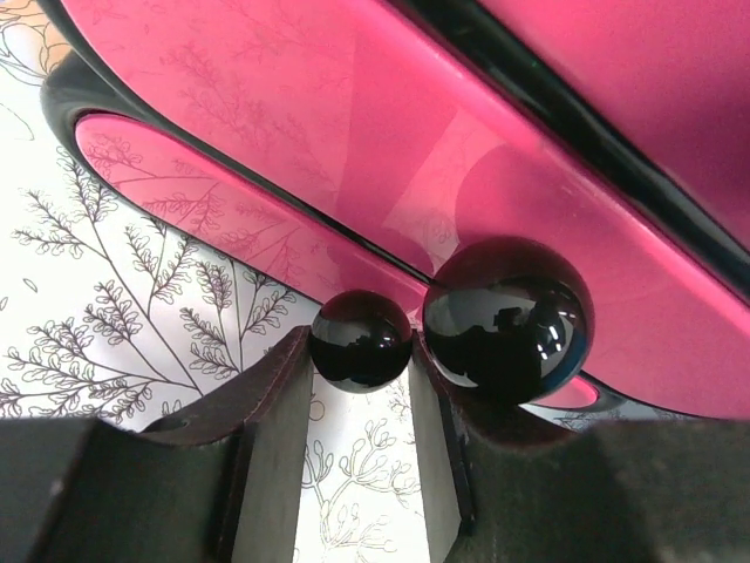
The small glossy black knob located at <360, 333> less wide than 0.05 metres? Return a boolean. true
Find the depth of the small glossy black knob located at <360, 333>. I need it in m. 0.127
